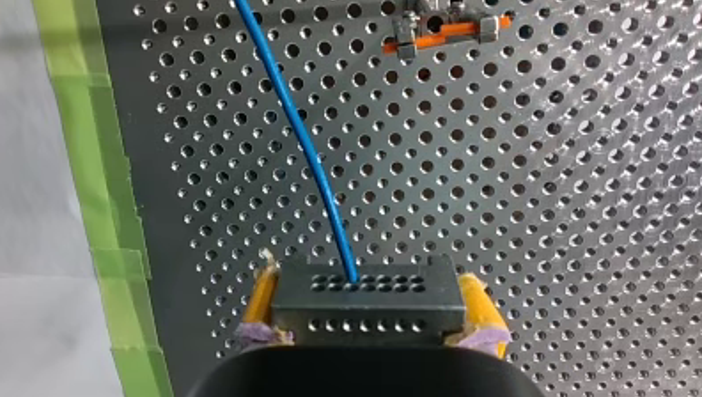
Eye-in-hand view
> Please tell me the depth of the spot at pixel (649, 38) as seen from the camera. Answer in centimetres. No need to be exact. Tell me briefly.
32 centimetres.
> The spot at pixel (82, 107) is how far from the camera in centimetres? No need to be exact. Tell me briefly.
Maybe 36 centimetres.
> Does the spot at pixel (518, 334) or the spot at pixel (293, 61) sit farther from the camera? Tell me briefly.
I think the spot at pixel (518, 334).
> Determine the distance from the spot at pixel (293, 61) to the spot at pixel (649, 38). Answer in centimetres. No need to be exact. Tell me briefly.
It's about 21 centimetres.
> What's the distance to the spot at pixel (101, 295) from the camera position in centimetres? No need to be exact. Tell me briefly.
42 centimetres, roughly.
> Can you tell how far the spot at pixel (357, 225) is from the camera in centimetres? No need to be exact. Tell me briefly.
Somewhere near 38 centimetres.
